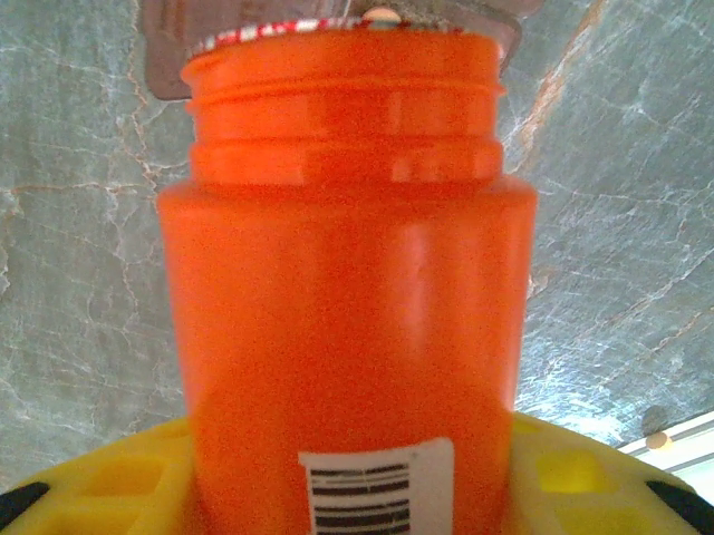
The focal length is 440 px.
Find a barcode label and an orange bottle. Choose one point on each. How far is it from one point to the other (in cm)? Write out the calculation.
Barcode label: at (391, 490), depth ≈ 5.7 cm
Orange bottle: at (348, 229), depth ≈ 4.7 cm
Difference in the image plane ≈ 3.4 cm
Depth difference = 5.7 - 4.7 = 1.0 cm
Distance = √(difference in the image plane² + depth difference²) = √(3.4² + 1.0²) = 3.5 cm
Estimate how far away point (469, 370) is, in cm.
5.6
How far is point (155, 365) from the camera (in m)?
0.204
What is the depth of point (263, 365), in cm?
5.3
